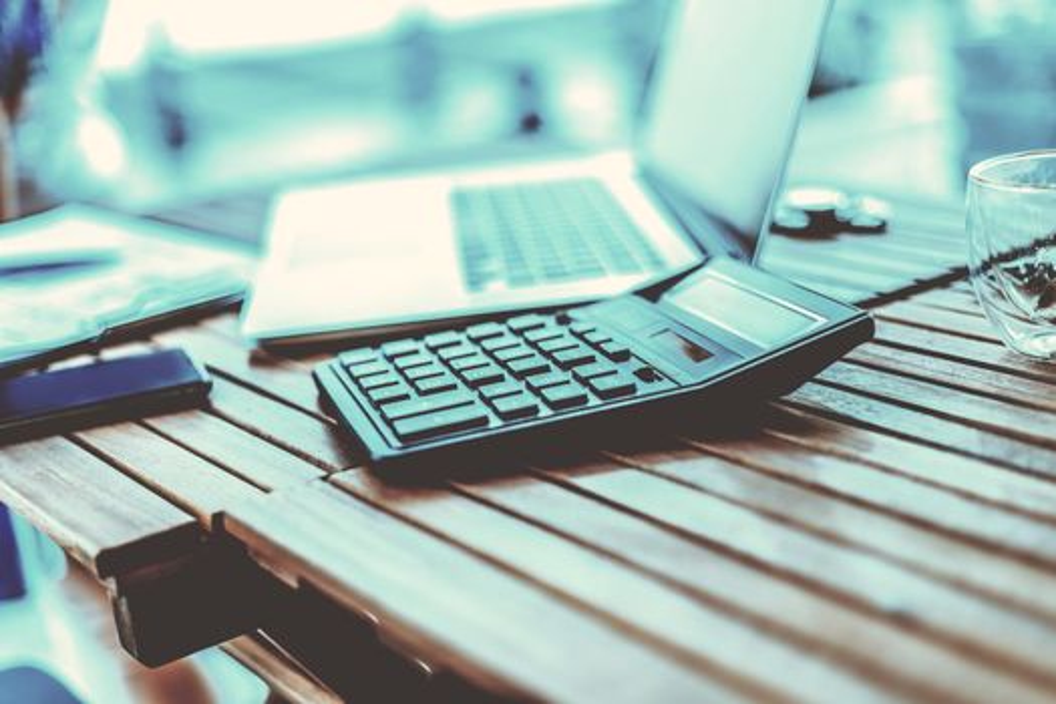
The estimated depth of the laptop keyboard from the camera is 29 inches.
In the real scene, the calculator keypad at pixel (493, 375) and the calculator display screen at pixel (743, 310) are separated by 4 inches, point to point.
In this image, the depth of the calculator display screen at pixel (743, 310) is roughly 23 inches.
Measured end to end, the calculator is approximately 7 inches.
